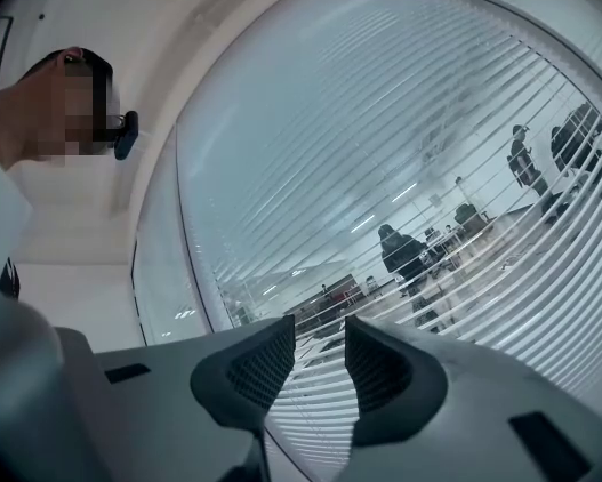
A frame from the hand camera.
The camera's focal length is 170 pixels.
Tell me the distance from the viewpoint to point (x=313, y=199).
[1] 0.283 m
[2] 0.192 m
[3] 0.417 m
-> 1
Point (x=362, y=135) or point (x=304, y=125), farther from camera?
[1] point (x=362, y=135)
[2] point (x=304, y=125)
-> 2
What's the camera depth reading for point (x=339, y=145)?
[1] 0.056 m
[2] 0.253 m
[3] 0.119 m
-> 2
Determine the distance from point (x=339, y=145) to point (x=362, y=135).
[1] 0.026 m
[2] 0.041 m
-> 2
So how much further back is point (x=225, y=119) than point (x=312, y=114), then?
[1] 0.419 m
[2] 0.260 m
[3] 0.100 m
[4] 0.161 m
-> 4
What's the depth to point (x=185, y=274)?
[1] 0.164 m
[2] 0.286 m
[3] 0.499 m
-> 3
